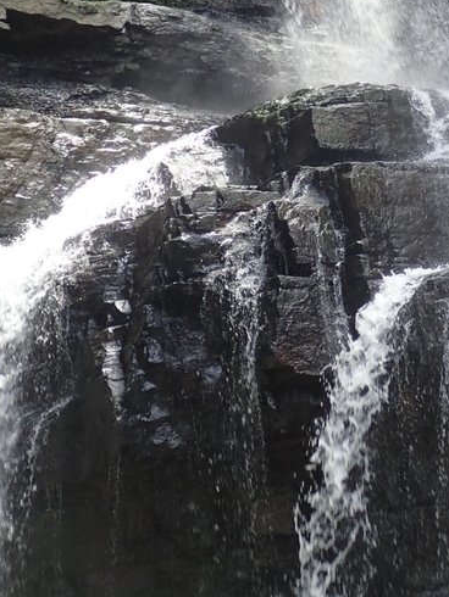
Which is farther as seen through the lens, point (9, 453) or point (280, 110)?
point (280, 110)

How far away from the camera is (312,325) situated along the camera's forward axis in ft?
22.8

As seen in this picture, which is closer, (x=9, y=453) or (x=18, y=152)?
(x=9, y=453)

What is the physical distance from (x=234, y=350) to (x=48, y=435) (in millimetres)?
1849

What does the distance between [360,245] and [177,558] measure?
2830mm

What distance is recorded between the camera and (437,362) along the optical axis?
6.71 m

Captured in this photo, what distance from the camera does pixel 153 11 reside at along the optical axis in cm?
1220

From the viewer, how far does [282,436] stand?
22.2ft

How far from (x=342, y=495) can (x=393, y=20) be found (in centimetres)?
922

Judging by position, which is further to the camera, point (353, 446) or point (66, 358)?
point (66, 358)

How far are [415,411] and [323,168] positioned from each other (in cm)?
242

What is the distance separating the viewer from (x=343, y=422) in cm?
673

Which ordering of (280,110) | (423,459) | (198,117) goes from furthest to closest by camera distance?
1. (198,117)
2. (280,110)
3. (423,459)

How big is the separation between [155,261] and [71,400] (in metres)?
1.38

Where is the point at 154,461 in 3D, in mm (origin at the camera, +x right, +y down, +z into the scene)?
(-538, 1227, 7059)

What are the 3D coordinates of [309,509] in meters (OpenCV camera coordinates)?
(0.61, 1.51, 6.73)

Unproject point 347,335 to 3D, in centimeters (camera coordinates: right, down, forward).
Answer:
(94, 28, 700)

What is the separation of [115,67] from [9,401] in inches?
223

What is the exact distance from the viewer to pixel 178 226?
7828mm

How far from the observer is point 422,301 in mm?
6871

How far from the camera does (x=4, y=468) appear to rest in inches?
312

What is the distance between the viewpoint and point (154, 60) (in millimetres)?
12106

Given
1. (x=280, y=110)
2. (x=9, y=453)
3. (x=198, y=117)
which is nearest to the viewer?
(x=9, y=453)
